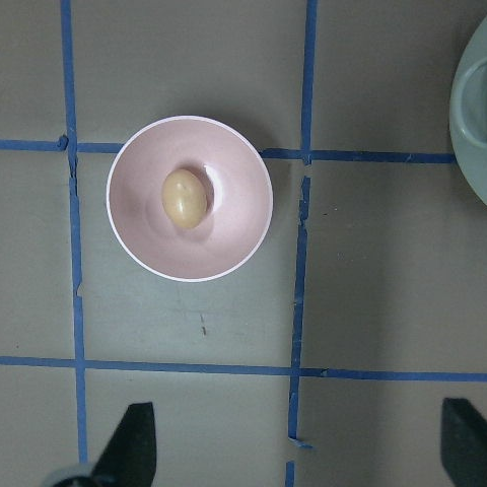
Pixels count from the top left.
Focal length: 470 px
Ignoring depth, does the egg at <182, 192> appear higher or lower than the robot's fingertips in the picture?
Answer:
higher
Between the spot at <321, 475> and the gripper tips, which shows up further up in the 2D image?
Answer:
the gripper tips
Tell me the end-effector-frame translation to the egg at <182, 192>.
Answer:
85 mm left / 77 mm up / 294 mm forward
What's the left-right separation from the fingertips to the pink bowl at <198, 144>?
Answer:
71 mm left
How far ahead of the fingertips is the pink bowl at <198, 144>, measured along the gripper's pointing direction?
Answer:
309 mm
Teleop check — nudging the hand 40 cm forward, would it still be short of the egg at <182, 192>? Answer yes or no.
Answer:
no
